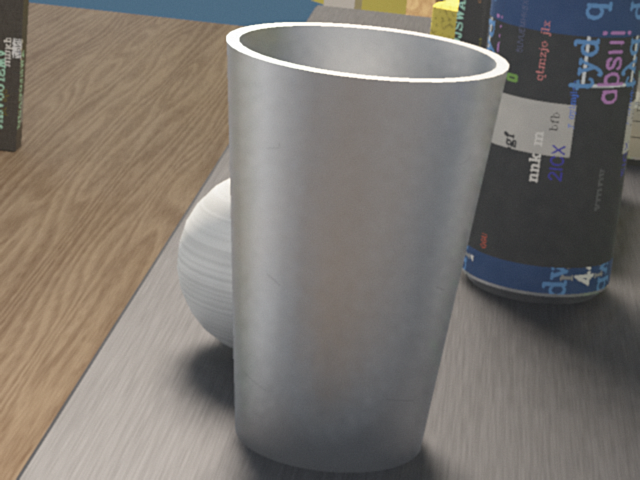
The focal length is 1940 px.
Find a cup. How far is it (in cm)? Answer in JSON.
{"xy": [349, 231], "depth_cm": 48.4}
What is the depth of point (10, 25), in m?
3.746
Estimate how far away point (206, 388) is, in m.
0.560
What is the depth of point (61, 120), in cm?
411.7
